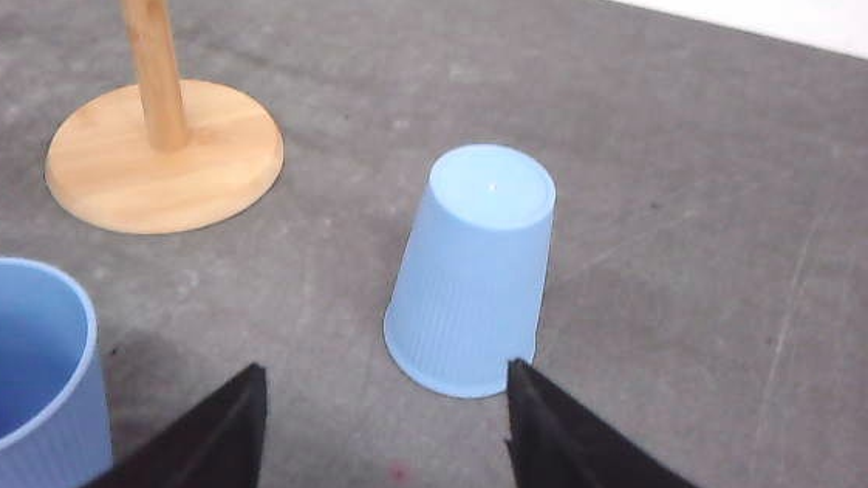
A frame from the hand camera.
Width across the cup at pixel [463, 309], please. Measure in centimeters. Roughly is fine. Leave out the unit. 7
Compute the real length of the cup at pixel [463, 309]. Measure in centimeters. Roughly is fine. Leave out the unit. 13
How far back from the lens is the cup at pixel [463, 309] (centimeters)? Roughly is fine. Leave out the unit. 32
